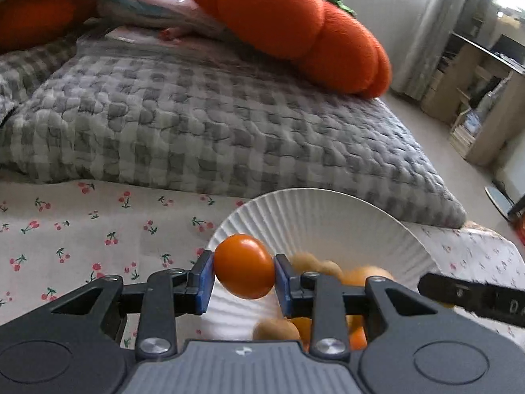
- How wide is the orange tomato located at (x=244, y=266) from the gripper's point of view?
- I'd put it at 2.7 centimeters.
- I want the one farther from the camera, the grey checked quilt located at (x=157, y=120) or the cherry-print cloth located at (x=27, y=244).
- Looks like the grey checked quilt.
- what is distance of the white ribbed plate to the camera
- The camera is 25.4 centimeters from the white ribbed plate.
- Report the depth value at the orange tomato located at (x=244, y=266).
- Somewhere near 13.8 centimeters.
